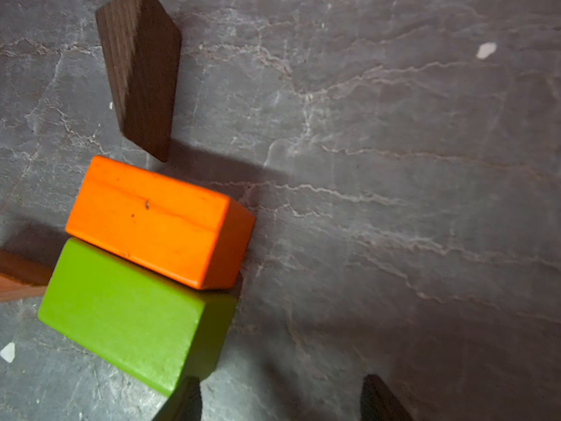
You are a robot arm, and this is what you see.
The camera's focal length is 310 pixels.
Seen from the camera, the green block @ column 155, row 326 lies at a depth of 9.9 cm.
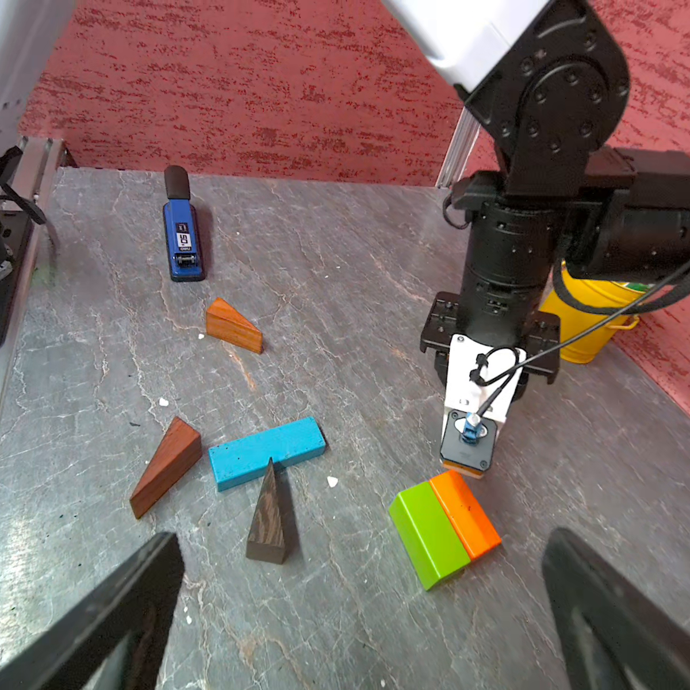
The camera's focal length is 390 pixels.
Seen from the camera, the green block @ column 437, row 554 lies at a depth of 27.4 cm.
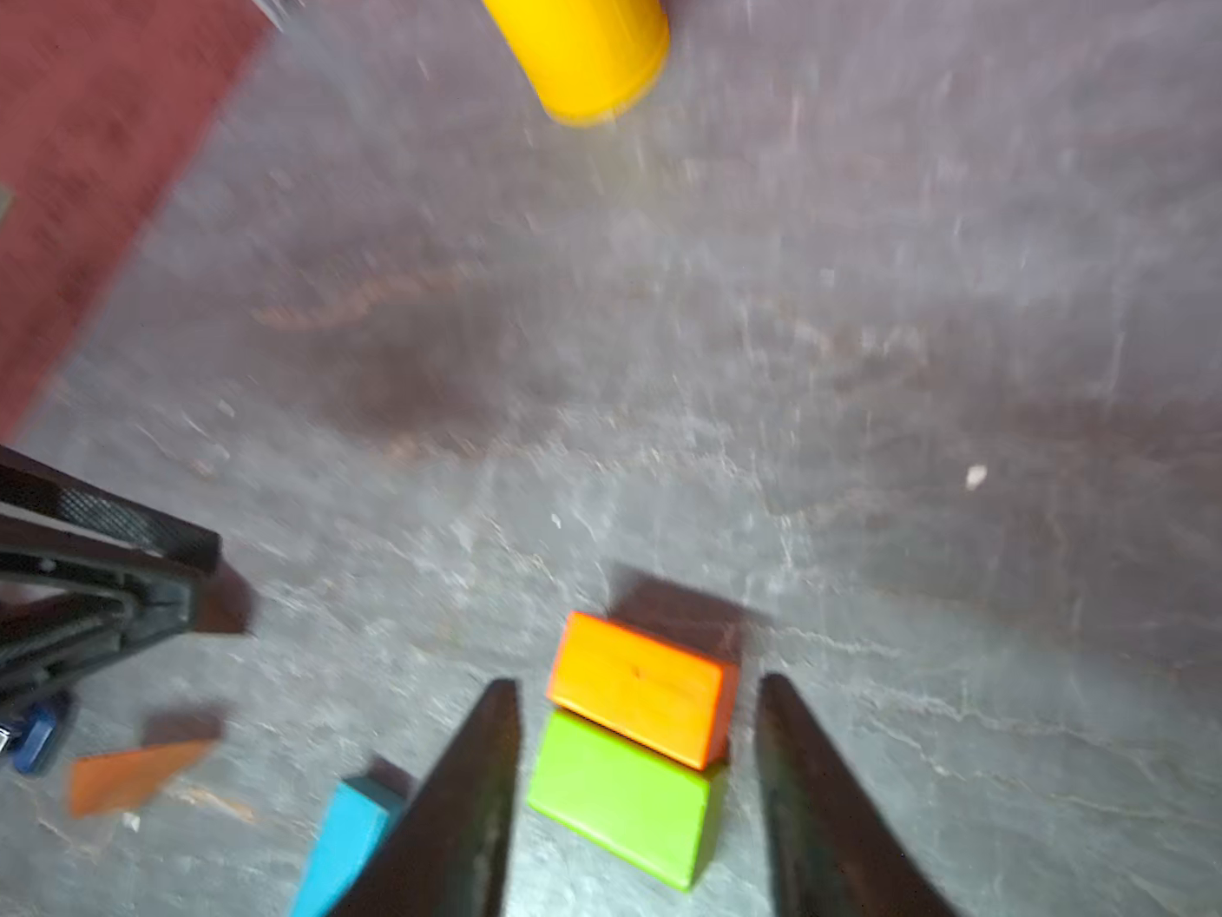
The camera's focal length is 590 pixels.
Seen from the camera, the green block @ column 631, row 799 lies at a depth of 19.0 cm.
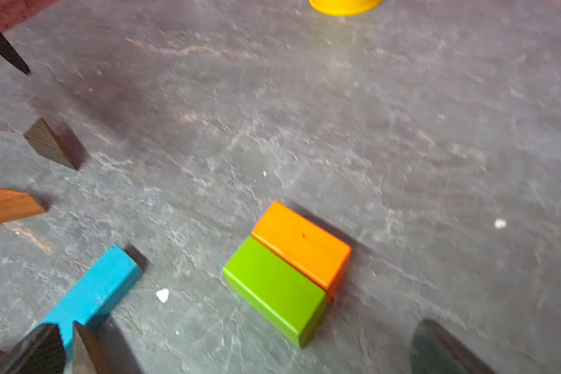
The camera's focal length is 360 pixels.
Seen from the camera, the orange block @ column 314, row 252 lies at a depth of 23.3 cm.
